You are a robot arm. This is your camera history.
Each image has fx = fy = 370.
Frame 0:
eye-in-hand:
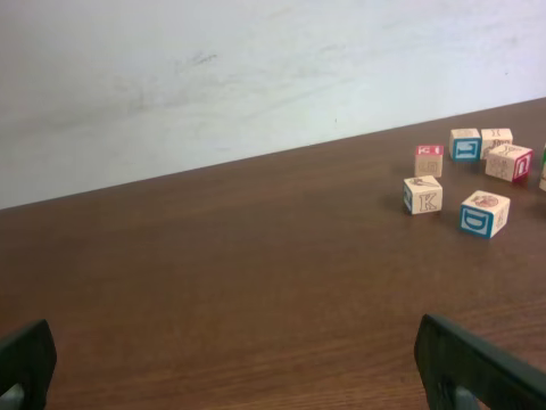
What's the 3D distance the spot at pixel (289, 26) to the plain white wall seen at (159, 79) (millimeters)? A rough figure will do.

~210 mm

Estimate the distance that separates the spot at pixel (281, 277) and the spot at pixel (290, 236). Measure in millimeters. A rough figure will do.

~67 mm

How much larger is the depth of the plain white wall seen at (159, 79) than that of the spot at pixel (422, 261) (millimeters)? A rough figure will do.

~196 mm

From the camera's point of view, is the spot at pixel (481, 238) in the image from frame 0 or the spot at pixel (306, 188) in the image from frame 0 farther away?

the spot at pixel (306, 188) in the image from frame 0

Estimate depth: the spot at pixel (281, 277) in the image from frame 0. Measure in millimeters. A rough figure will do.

~367 mm

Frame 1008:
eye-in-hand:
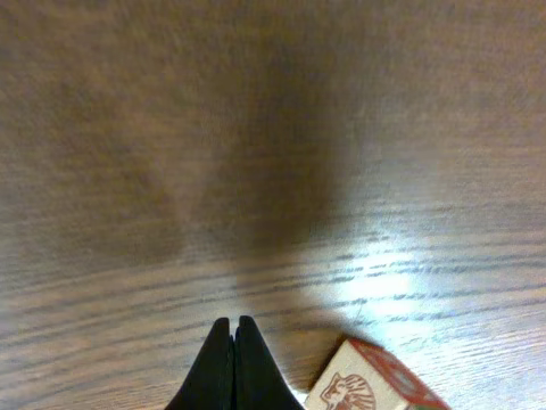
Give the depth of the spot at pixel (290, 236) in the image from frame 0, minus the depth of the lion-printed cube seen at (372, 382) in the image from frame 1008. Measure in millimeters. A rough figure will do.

294 mm

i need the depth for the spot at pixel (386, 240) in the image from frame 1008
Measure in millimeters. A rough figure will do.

~140 mm

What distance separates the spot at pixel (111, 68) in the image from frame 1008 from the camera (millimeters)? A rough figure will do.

~90 mm

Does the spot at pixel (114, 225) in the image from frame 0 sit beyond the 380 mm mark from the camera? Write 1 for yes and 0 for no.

1

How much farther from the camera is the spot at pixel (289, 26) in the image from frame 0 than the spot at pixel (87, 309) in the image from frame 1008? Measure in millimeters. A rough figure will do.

431 mm

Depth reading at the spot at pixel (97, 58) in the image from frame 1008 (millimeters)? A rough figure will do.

~89 mm

